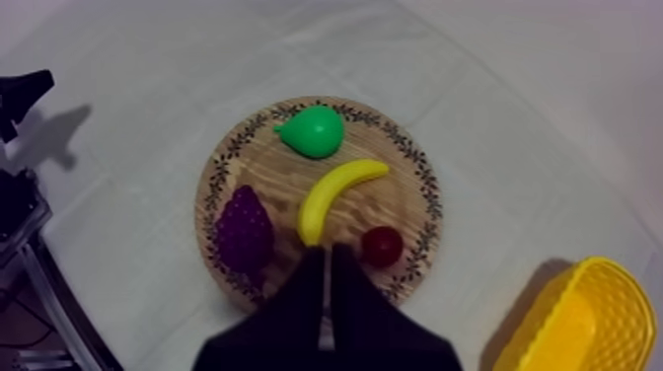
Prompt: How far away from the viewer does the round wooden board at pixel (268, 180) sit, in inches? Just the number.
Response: 18.9

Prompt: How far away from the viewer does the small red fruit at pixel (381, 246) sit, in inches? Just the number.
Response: 16.6

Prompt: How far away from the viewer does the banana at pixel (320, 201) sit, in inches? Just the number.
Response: 17.3

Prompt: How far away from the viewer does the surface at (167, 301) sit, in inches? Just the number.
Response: 16.3

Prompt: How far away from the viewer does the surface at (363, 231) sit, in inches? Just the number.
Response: 18.3

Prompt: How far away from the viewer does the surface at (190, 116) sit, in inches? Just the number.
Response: 19.8

